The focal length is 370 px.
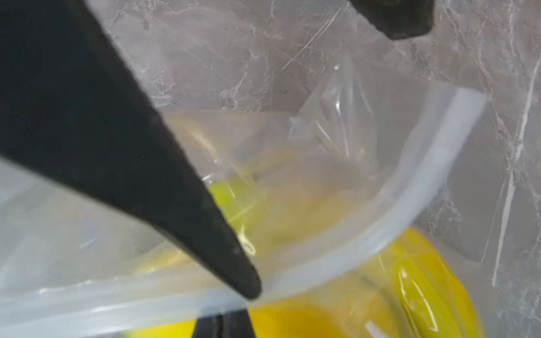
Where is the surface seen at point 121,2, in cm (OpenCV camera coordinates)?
(-15.2, -15.6, 33.5)

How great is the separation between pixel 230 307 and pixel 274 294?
12 millimetres

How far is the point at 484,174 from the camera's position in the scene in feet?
1.163

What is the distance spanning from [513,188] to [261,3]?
285 mm

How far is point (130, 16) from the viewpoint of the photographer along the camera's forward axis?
0.330 metres

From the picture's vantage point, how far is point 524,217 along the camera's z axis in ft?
1.135

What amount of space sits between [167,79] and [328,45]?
17.0cm

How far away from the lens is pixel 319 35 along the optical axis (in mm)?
379

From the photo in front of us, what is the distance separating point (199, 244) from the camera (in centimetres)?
6.6

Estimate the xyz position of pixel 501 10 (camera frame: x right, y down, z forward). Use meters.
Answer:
(0.282, -0.185, 0.467)

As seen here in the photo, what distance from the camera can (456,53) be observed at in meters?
0.414

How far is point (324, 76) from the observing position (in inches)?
14.03

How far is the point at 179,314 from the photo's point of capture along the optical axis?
9.6 cm

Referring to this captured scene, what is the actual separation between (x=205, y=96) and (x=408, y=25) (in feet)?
0.731

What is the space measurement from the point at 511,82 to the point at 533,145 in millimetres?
71

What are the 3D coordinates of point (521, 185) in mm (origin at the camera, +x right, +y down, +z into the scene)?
(217, 9, 359)

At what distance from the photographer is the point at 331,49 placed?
375 mm
